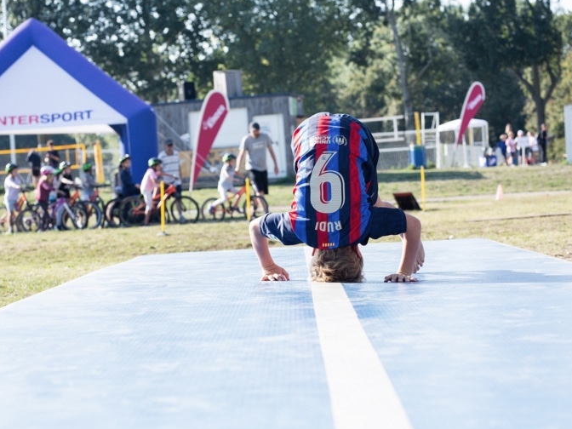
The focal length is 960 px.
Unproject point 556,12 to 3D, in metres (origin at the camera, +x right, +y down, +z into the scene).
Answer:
(13.79, -10.31, 48.75)

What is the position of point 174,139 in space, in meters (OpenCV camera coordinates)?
(-3.66, -2.46, 31.50)

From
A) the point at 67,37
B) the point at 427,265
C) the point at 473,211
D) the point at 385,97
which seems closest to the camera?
the point at 427,265

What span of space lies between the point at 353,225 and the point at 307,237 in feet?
0.79

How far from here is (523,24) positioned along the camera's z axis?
4645 cm

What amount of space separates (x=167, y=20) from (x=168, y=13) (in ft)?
1.31

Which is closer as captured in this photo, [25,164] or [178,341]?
[178,341]

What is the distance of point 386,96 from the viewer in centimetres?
6096

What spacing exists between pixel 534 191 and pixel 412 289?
2045cm

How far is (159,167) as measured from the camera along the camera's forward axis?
17.3 metres

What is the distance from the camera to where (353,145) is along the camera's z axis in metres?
4.93

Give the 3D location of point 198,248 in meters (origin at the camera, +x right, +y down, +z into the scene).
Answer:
(-1.17, 0.45, 12.89)

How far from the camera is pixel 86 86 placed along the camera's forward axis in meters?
17.7

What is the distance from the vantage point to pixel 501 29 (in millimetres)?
46718

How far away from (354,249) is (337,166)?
1.46 ft

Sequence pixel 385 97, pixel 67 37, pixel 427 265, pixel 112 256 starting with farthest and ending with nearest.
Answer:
pixel 385 97 > pixel 67 37 > pixel 112 256 > pixel 427 265

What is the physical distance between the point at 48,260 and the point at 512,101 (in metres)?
48.2

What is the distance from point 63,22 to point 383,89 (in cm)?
2051

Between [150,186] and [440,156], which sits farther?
[440,156]

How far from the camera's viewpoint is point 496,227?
1334 cm

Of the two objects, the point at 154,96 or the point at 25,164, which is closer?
the point at 25,164

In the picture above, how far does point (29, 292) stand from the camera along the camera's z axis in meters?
8.38

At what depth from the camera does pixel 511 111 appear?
187 ft
